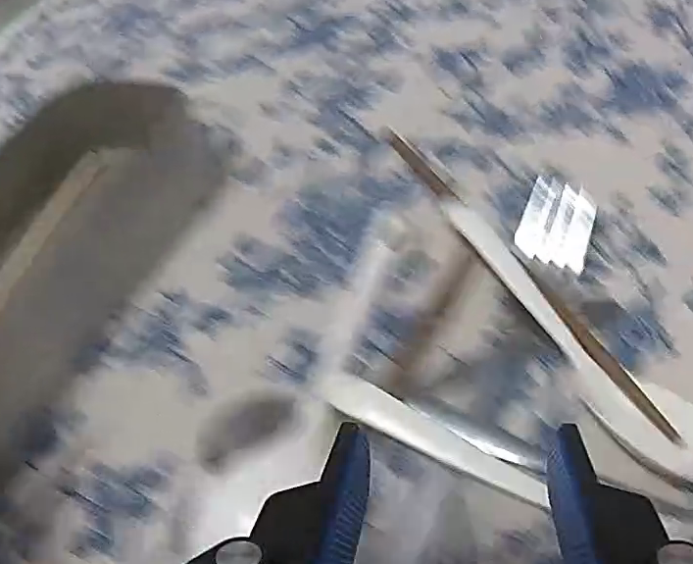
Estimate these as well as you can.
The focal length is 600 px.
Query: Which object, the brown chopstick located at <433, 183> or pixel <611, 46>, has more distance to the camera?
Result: pixel <611, 46>
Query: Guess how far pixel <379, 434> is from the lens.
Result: 20.9 centimetres
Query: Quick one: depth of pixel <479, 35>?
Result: 37.5 centimetres
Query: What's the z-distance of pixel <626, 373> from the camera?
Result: 19.6 centimetres
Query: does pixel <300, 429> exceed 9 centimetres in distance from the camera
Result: yes
